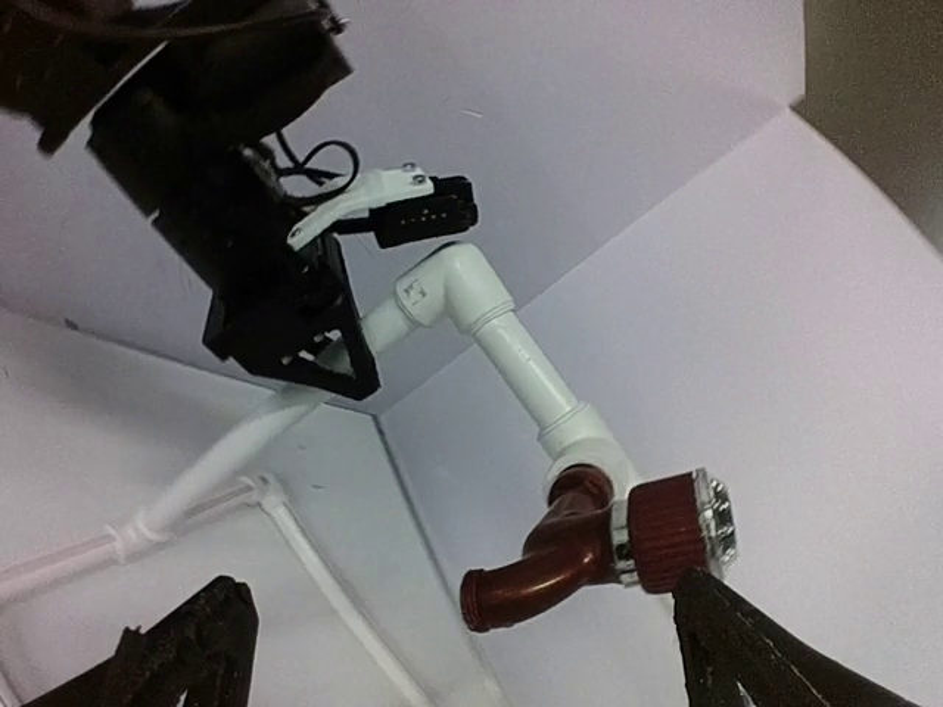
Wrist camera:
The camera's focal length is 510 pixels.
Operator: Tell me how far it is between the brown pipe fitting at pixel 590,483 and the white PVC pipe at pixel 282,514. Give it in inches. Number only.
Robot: 17.1
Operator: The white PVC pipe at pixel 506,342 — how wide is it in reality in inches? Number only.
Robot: 0.9
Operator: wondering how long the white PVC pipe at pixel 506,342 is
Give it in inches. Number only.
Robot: 2.3
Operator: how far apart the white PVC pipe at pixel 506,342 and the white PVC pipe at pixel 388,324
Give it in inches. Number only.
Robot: 2.6
